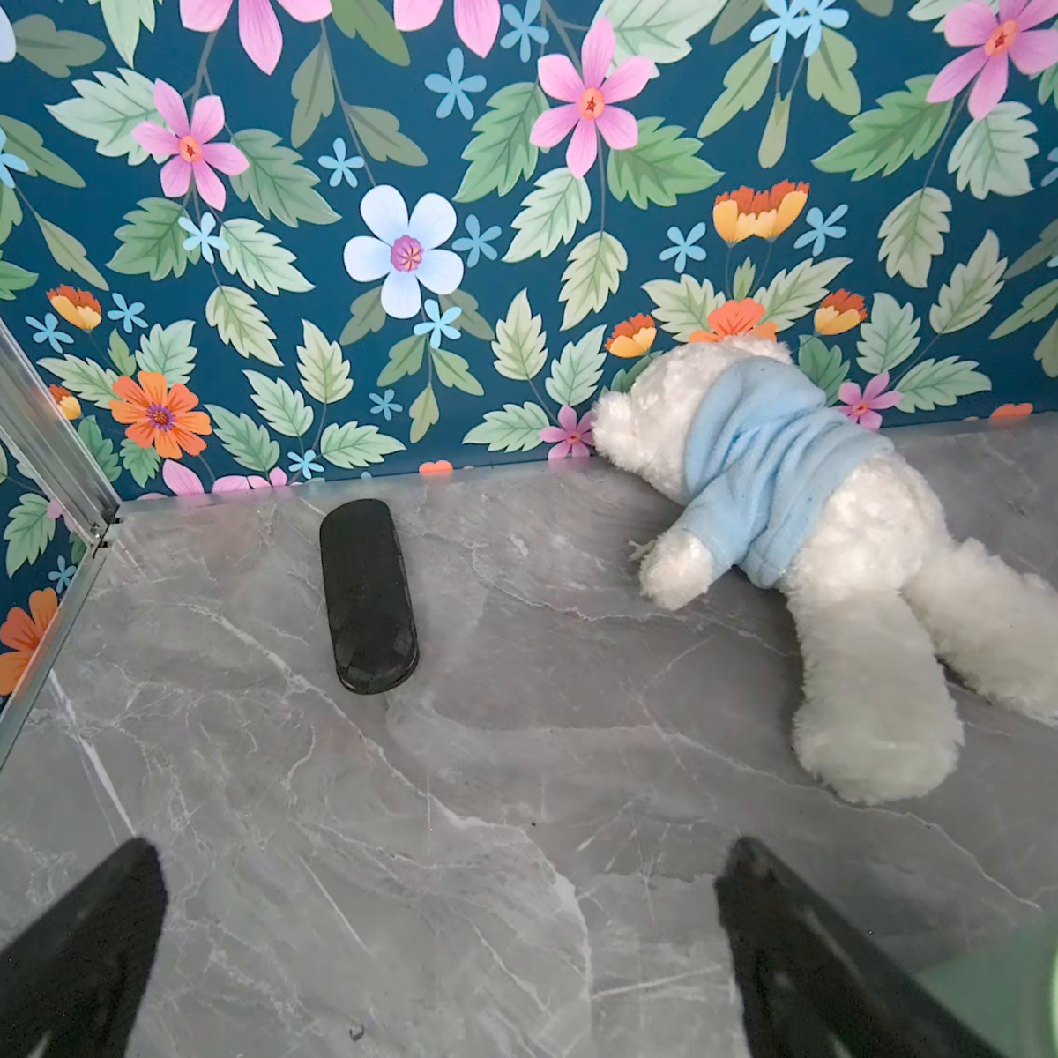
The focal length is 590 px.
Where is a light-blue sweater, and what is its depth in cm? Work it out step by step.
Location: (775, 450)
Edge pixels: (699, 538), (823, 391)
Size in the image = sqrt((823 - 699)^2 + (538 - 391)^2) = 192 px
True size ≈ 11.6 cm
Depth = focal length * true size / size in the image = 590 * 11.6 / 192 = 35.6 cm
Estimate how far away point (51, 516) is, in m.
0.554
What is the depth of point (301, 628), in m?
0.452
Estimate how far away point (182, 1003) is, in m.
0.305
